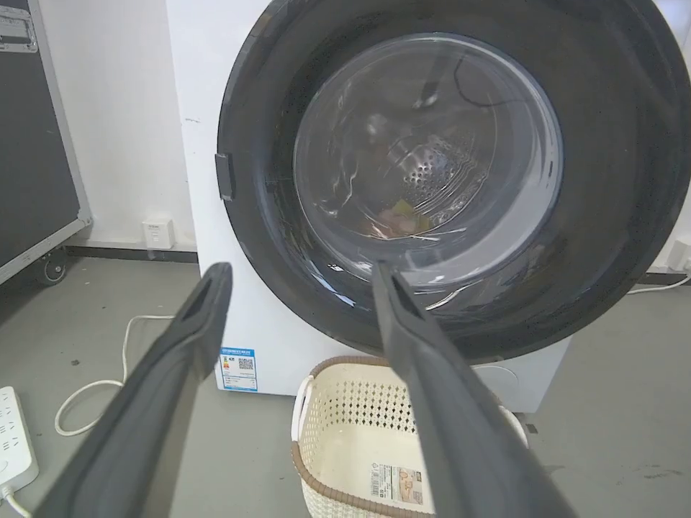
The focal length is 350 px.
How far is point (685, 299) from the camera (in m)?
1.01
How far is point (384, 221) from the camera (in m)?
0.55
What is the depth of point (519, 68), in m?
0.39
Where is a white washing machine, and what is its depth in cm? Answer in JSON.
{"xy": [450, 137], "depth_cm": 47.5}
